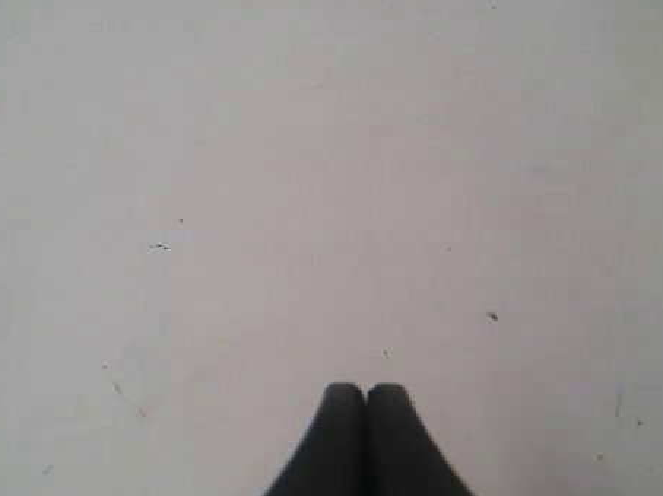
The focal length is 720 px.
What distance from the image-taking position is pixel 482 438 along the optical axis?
236 mm

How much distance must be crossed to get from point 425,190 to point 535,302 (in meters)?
0.078

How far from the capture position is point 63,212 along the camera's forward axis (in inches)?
14.15

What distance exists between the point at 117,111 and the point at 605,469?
0.308 metres

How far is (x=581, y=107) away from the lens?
0.336 meters

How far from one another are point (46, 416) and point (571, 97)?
27.0 cm

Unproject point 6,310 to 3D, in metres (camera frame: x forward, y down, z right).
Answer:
(0.326, 0.027, -0.143)

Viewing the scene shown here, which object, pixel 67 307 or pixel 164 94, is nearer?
pixel 67 307

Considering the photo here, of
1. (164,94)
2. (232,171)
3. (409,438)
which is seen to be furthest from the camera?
(164,94)

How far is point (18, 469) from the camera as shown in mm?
270

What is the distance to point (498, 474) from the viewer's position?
22.6 cm

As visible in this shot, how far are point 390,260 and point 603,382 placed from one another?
9.7 cm

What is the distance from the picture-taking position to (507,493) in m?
0.221

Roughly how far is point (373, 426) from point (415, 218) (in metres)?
0.216

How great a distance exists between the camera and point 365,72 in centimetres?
38.6

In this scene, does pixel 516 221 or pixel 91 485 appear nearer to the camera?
pixel 91 485

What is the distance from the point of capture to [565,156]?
0.318 meters

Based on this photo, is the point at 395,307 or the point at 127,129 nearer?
the point at 395,307

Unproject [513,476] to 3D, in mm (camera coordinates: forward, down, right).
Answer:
(225, 72, 57)

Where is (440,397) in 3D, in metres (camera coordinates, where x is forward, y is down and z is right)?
(0.249, 0.052, 0.038)

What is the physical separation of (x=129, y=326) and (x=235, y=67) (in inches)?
6.79

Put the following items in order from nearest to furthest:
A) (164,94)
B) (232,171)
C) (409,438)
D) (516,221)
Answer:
(409,438), (516,221), (232,171), (164,94)

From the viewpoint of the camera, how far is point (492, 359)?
255 millimetres
